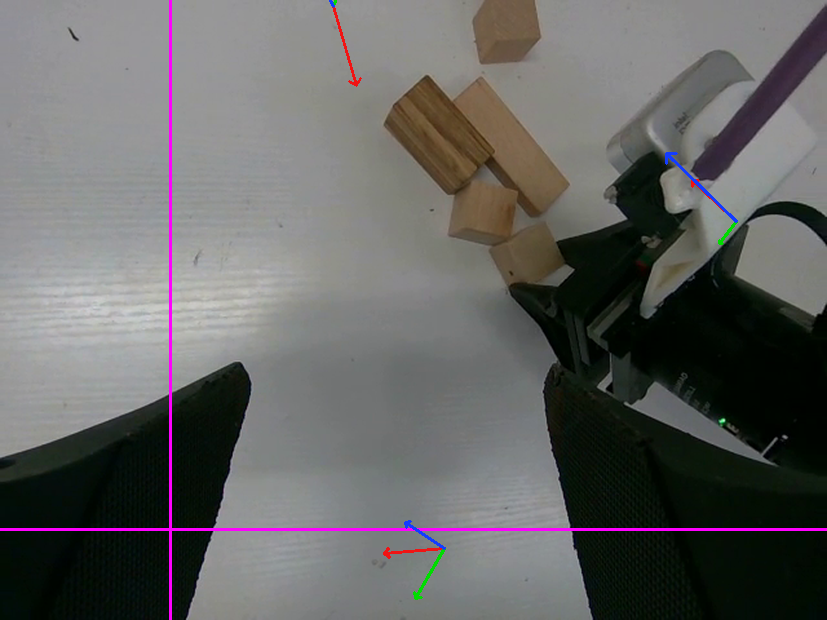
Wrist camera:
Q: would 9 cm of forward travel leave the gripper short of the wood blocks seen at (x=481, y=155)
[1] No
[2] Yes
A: 2
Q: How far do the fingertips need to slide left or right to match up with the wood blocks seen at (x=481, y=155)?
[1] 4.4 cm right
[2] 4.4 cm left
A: 1
